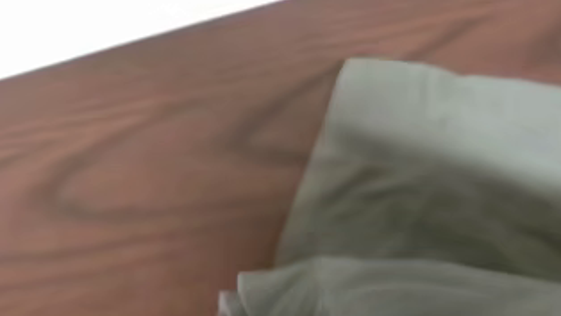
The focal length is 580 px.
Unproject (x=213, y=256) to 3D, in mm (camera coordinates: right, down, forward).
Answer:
(-34, 51, 309)

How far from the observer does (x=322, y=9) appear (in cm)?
38.8

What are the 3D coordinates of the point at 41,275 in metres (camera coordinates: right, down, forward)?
(-0.125, 0.062, 0.317)

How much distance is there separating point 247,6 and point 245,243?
0.17 m

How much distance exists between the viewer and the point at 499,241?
295 mm

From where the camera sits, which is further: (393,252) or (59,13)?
(59,13)

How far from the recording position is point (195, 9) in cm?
38.6

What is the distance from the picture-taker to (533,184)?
0.30 meters

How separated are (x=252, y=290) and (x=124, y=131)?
132mm

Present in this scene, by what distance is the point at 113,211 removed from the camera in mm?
331

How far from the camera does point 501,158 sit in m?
0.31

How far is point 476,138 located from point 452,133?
0.52 inches

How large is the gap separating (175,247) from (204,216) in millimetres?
22

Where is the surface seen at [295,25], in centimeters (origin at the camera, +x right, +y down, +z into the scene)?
(1.1, -8.7, 38.4)

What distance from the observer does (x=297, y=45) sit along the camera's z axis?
375 millimetres

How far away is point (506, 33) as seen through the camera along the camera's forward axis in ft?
1.17

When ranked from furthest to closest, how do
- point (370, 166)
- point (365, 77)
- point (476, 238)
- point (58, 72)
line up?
point (58, 72), point (365, 77), point (370, 166), point (476, 238)

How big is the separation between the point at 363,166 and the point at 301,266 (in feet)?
0.22

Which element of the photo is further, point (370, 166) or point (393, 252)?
point (370, 166)

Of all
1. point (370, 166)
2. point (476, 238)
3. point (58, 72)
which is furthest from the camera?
point (58, 72)

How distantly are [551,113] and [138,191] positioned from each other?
0.24 meters

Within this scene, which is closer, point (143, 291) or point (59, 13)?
point (143, 291)

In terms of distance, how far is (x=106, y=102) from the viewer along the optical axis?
372 millimetres
